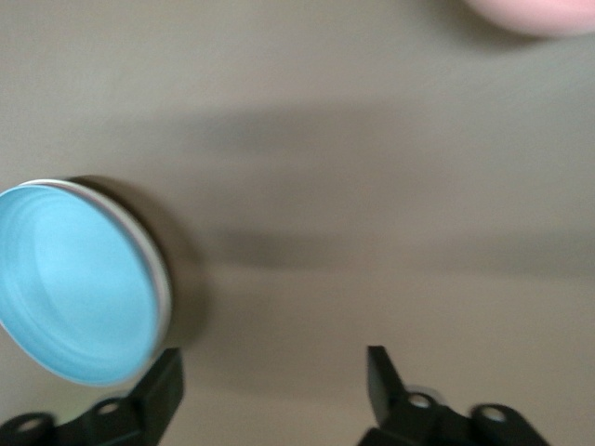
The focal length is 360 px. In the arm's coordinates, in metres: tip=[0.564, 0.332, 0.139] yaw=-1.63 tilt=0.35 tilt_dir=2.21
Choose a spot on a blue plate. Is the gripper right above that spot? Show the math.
Blue plate: at (85, 297)
Going straight down, the gripper lands at: (331, 241)
Offset right in the picture ~ -0.234 m
Offset up in the picture ~ -0.068 m
Picture right, in the arm's axes = (cos(yaw), sin(yaw)) = (cos(-1.63), sin(-1.63)) = (-0.059, -0.998)
Picture up, in the arm's axes = (-sin(yaw), cos(yaw)) = (0.998, -0.059)
Move = offset right * picture right + offset up * picture up = -0.234 * (-0.059, -0.998) + (-0.068) * (0.998, -0.059) = (-0.054, 0.238) m
New position = tip + move = (0.564, 0.332) + (-0.054, 0.238) = (0.510, 0.570) m
Distance to move = sqrt((-0.054)**2 + 0.238**2) = 0.244 m
Lined up (within 0.02 m)? 0.244 >= 0.02, so no
